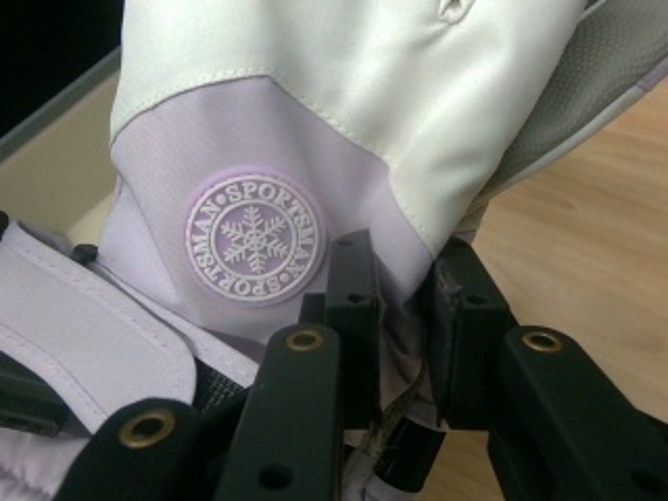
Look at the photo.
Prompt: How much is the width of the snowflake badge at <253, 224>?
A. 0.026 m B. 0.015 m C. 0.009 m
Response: A. 0.026 m

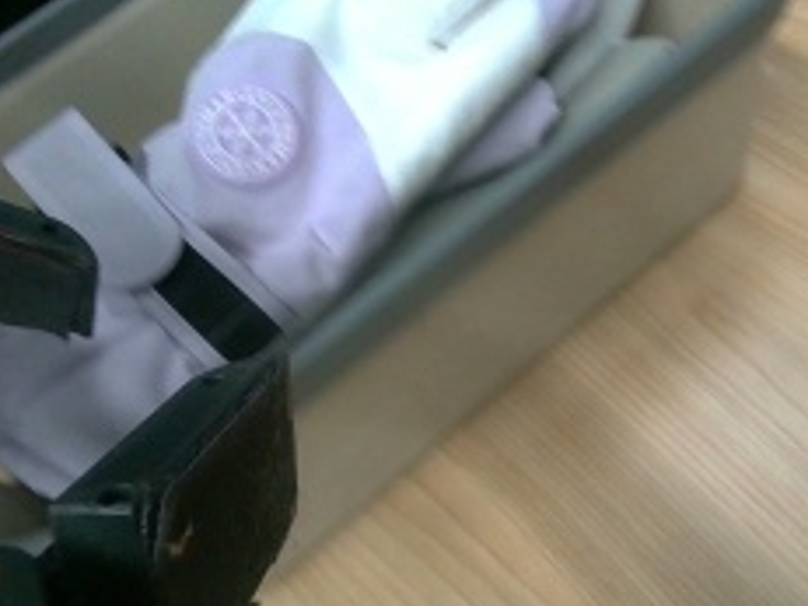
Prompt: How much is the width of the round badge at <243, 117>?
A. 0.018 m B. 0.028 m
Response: B. 0.028 m

